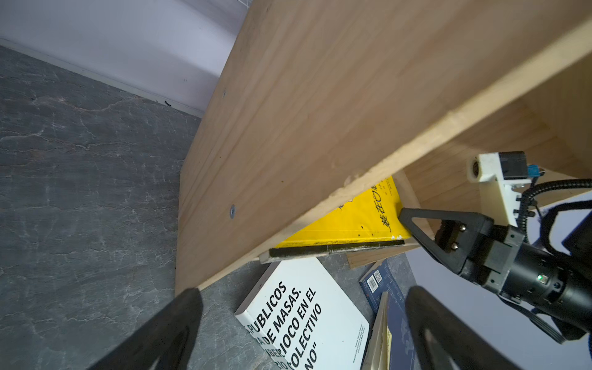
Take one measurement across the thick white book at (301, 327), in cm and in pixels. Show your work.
Actual span ≈ 16.8 cm
Edges: (269, 355), (344, 292)
Span in pixels = √((344 - 269)² + (355 - 292)²) = 98 px
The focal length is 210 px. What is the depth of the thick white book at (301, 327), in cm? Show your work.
Depth = focal length × actual span / span in pixels = 210 × 16.8 / 98 = 36.0 cm
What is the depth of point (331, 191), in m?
0.09
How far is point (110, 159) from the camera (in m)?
0.31
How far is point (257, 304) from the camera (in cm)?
30.8
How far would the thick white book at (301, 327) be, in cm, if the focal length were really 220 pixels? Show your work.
Depth = focal length × actual span / span in pixels = 220 × 16.8 / 98 = 37.7 cm
